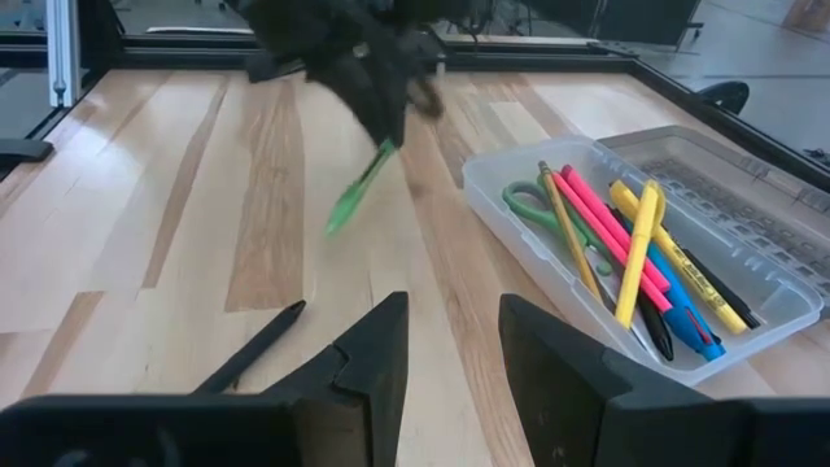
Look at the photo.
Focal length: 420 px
If the robot grabbed at the view's centre and missed the yellow highlighter @ (624, 199), on which side of the yellow highlighter @ (624, 199) did that attempt land, left or right? left
If you counted objects on each side of the photo's vertical midline, which side's count, right or left, would include the yellow highlighter @ (624, 199)? right
The pen @ (572, 177) should sit in the middle of the final image. Adding canvas is not allowed, only trimming: which side, left or right? left
